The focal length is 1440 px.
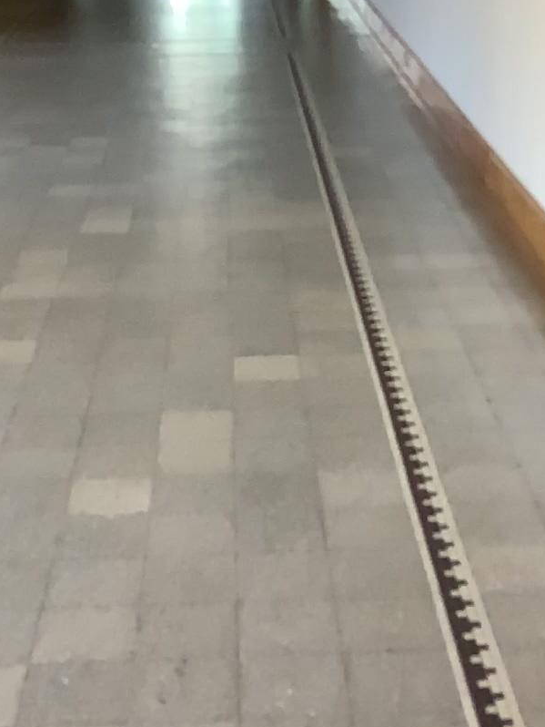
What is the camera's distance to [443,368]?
4173 millimetres

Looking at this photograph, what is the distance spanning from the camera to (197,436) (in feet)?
12.5

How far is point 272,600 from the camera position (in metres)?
3.02

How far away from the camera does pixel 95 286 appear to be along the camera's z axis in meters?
4.91

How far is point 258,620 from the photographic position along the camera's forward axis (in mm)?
2941
